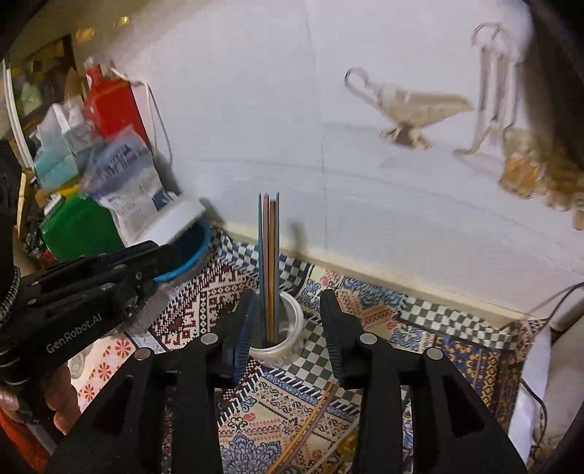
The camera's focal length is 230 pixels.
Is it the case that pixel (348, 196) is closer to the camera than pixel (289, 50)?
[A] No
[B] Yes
[A]
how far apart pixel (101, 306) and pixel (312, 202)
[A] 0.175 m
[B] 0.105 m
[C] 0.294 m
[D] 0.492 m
[C]
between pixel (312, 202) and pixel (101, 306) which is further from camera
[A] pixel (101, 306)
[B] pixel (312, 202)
[B]
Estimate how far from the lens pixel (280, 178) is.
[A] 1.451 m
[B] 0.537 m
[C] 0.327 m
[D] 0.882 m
[C]
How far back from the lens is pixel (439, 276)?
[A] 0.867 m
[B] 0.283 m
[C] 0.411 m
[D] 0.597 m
[B]
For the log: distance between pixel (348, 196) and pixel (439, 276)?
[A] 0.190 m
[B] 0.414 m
[A]
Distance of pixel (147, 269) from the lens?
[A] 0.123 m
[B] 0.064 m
[A]
